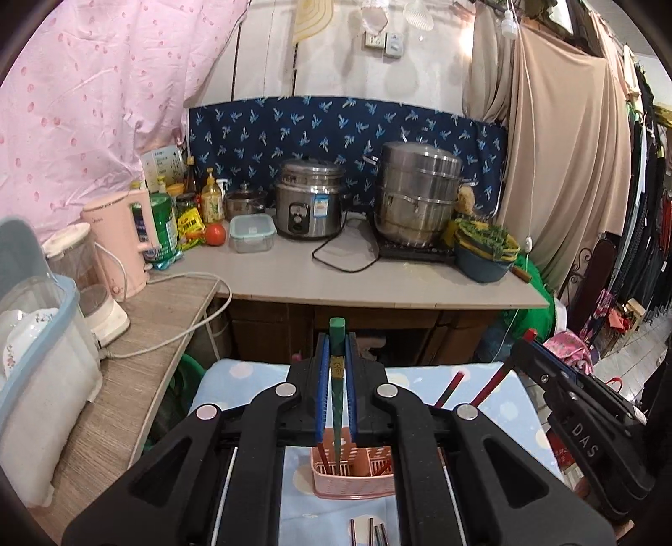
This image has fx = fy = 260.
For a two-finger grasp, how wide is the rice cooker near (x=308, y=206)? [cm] 22.6cm
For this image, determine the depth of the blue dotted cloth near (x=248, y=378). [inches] 17.4in
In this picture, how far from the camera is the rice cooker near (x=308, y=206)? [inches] 31.6in
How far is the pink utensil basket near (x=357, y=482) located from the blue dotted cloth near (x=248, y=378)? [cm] 30.4cm
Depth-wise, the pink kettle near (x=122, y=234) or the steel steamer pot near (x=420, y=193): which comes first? The pink kettle
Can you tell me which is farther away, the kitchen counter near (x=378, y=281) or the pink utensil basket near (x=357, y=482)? The kitchen counter
